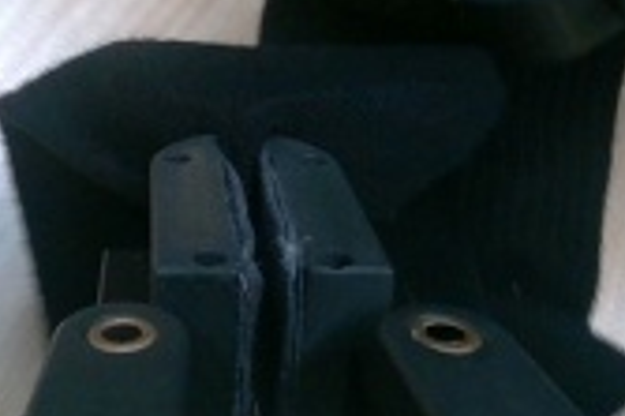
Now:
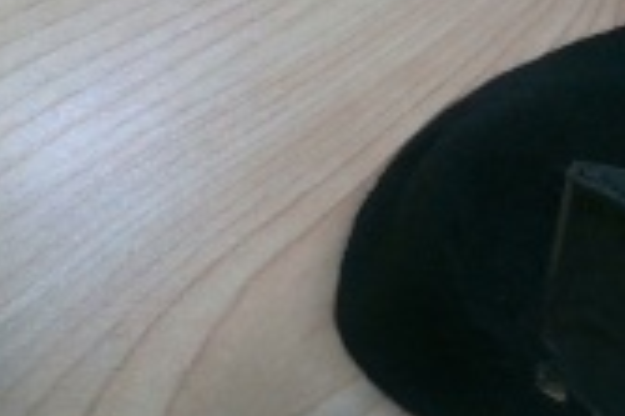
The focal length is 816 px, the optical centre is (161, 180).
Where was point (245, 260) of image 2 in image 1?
out of view
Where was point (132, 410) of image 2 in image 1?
out of view
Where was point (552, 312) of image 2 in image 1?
on the gripper
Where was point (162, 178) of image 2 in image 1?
out of view
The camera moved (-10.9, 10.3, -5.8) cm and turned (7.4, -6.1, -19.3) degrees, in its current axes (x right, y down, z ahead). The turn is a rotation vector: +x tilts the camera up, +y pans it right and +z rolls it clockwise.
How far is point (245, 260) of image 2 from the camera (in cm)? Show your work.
In image 1: out of view, so can't triangulate
Depth by eye ≈ 13.3 cm
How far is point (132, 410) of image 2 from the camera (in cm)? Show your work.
In image 1: out of view, so can't triangulate
Depth by eye ≈ 11.4 cm
